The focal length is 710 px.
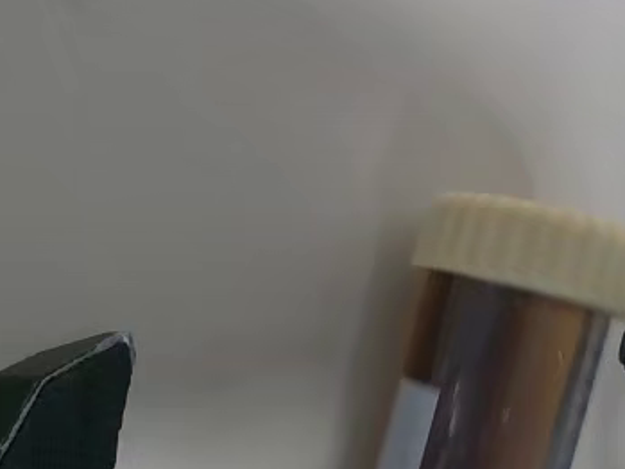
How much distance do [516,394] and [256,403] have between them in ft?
0.14

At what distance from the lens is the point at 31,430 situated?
68 millimetres

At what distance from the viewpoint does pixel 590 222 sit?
0.11 metres

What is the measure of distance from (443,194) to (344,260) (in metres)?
0.02

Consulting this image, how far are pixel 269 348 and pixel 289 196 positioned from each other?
25 millimetres

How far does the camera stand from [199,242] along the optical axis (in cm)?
11.2

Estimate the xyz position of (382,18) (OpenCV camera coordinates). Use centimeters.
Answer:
(1.2, -3.6, 12.2)

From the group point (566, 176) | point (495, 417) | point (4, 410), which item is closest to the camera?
point (4, 410)

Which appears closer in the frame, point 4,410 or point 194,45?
point 4,410

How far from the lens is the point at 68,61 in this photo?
10.7 cm

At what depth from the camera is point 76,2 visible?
0.353ft

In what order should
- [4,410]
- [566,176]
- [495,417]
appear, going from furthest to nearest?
1. [566,176]
2. [495,417]
3. [4,410]

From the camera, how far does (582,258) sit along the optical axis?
0.352 ft

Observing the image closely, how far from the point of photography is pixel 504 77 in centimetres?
13.0

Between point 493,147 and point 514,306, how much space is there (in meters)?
0.03

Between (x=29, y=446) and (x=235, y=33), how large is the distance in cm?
7.2

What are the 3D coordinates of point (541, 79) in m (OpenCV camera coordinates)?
(0.042, -0.028, 0.132)

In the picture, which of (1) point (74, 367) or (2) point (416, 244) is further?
(2) point (416, 244)

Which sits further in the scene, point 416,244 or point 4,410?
point 416,244

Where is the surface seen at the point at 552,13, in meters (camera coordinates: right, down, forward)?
(0.044, -0.041, 0.133)

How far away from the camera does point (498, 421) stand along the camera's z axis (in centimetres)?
10.7

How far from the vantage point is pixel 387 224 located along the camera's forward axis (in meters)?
0.12

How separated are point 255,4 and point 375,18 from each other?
0.02 metres
